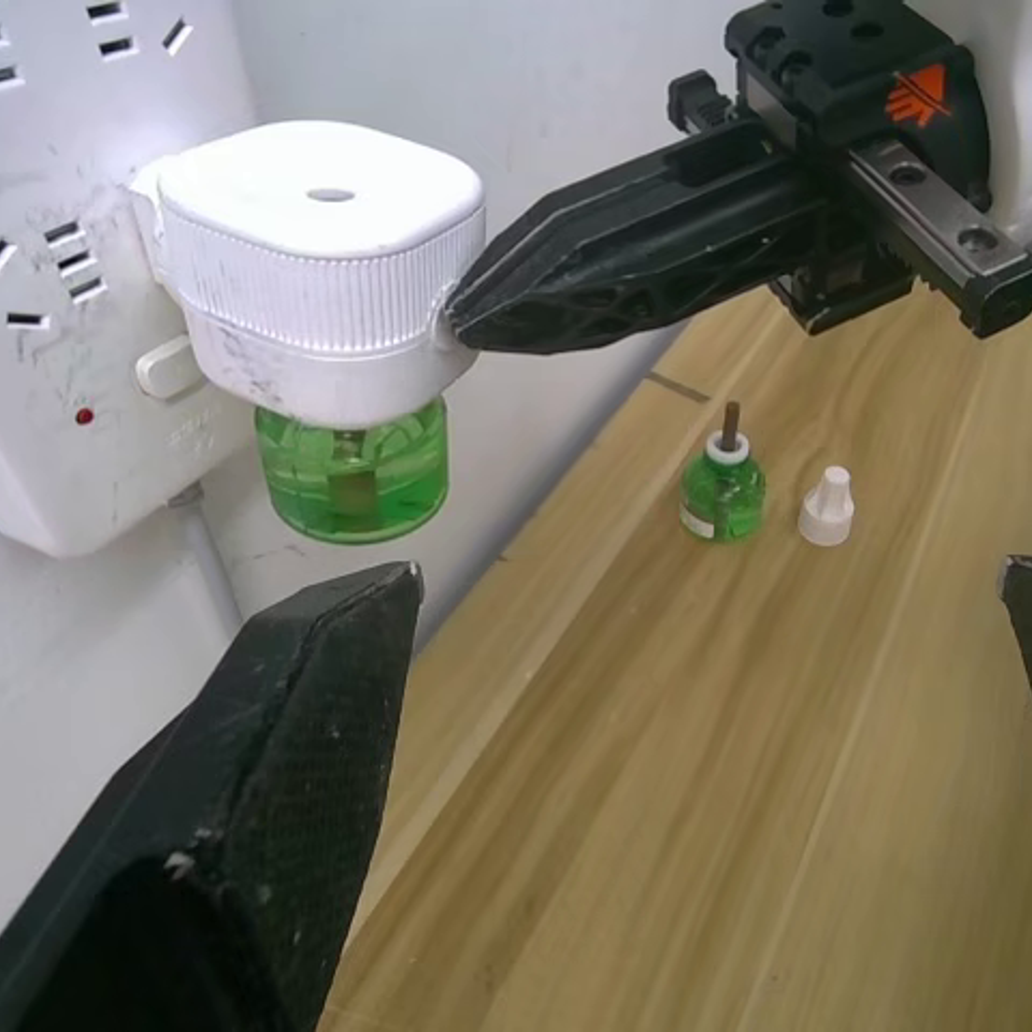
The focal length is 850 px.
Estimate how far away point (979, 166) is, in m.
0.160
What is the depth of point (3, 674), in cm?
21.5
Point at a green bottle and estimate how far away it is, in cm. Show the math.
Location: (340, 484)
Endpoints: (266, 479), (448, 468)
Span in the image = √((448 − 266)² + (479 − 468)²) = 182 px
Real span ≈ 4.0 cm
Distance from the camera = focal length × real span / span in the image = 850 × 4.0 / 182 = 18.7 cm
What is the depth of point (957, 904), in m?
0.327
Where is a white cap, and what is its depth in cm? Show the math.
Location: (828, 506)
Endpoints: (827, 469), (827, 545)
Span in the image = 545 − 469 = 76 px
Real span ≈ 4.1 cm
Distance from the camera = focal length × real span / span in the image = 850 × 4.1 / 76 = 45.9 cm
